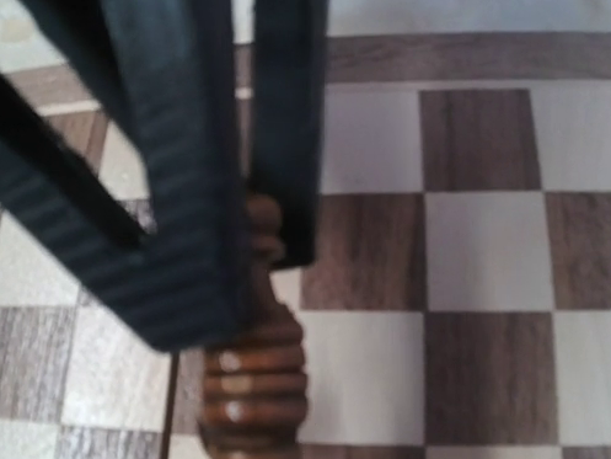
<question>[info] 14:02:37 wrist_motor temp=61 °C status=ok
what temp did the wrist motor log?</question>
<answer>61 °c</answer>
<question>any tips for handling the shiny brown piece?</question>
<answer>hold it gently but firmly and keep it upright so it doesn't slip or knock into anything.</answer>
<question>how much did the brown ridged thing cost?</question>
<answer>can't tell from a photo</answer>
<question>Teleop here, how wide is the squares at (477, 254) so I can set the jaws? Give it in centimeters.</question>
<answer>3 cm</answer>
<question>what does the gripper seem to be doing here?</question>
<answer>gripping a chess piece, it seems</answer>
